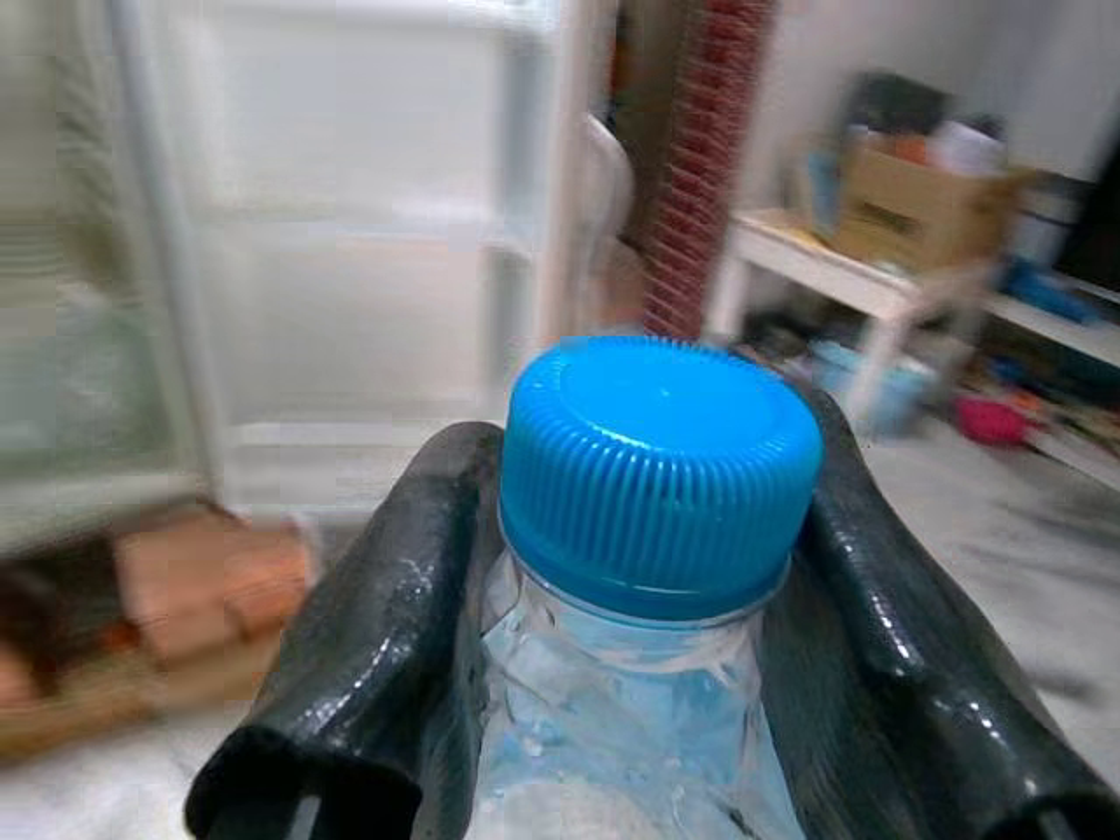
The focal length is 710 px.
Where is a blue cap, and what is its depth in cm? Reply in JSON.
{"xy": [662, 459], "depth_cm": 6.0}
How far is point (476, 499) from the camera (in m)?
0.073
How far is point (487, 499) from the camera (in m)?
0.075
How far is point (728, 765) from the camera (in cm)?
7.5
